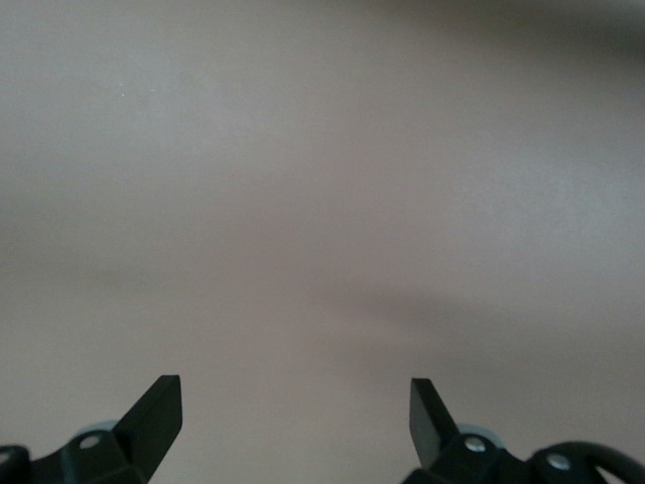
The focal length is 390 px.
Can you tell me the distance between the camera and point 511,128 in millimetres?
513

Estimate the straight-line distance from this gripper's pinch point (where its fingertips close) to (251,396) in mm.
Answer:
429

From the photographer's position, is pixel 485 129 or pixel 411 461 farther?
pixel 411 461

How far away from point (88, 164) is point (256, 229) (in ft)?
0.77

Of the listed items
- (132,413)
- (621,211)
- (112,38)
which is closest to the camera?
(132,413)

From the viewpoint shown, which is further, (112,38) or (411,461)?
(411,461)

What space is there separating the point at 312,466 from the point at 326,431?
59 millimetres

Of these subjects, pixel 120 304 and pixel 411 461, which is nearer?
pixel 120 304

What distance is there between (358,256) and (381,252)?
32mm

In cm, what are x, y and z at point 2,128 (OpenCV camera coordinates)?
(-41.4, -14.8, 49.7)

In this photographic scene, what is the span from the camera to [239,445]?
1.838 ft

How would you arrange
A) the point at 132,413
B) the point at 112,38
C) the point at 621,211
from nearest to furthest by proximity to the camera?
the point at 132,413 < the point at 112,38 < the point at 621,211

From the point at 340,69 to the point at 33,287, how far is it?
19.80 inches

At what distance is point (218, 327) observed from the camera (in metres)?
0.54

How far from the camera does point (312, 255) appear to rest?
0.53 metres

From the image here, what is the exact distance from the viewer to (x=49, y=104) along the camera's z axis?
0.49 m

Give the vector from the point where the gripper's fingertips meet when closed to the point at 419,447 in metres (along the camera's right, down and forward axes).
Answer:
(0.043, 0.009, -0.034)

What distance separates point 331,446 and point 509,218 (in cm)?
41.0

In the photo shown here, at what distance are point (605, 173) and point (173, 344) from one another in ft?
2.08

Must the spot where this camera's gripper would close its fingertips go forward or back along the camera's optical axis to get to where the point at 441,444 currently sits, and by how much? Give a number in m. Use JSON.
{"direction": "back", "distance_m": 0.052}

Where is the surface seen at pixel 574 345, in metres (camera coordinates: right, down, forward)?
(0.358, 0.146, 0.553)

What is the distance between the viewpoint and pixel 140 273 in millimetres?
525

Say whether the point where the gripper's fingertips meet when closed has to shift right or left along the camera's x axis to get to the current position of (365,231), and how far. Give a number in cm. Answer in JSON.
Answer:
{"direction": "right", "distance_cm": 6.5}

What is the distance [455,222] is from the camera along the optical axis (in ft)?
1.73

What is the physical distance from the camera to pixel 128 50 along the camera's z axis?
19.23 inches

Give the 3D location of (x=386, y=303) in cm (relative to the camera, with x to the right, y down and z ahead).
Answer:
(8.5, 8.2, 53.9)

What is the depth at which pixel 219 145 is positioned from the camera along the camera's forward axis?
50.6cm
